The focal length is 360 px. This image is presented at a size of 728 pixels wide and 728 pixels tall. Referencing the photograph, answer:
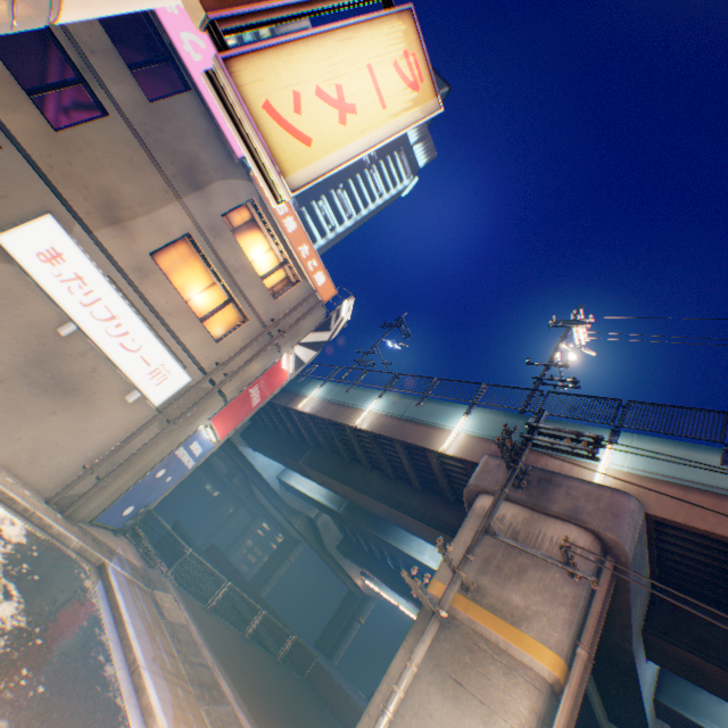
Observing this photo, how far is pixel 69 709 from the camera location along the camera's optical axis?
16.8 ft

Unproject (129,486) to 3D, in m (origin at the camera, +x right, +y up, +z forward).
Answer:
(-8.00, -4.16, 12.39)

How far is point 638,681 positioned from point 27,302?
20.4 m

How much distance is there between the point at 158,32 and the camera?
38.8ft

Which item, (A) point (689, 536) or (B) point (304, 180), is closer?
(B) point (304, 180)

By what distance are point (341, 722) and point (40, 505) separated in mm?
15165

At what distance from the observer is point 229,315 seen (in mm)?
14531

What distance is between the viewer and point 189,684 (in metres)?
8.06

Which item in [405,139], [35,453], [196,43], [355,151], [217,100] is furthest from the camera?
[405,139]

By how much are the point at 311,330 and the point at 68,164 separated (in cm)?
982

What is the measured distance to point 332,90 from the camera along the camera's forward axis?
4297 mm

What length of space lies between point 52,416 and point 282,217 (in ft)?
34.4

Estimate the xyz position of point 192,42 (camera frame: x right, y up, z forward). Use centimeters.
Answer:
(-576, 1081, 1225)

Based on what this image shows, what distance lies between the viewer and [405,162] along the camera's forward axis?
6016 cm

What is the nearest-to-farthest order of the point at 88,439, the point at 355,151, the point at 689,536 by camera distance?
1. the point at 355,151
2. the point at 689,536
3. the point at 88,439

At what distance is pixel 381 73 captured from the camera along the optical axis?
4.79 m

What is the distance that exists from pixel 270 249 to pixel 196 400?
6.94 meters

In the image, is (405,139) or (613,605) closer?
(613,605)

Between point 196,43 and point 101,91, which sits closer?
point 101,91

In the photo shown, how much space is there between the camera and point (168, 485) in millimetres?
14742

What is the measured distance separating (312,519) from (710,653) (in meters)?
30.8

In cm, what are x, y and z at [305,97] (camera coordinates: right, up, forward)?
(-65, 297, 406)

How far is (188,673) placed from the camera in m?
8.45
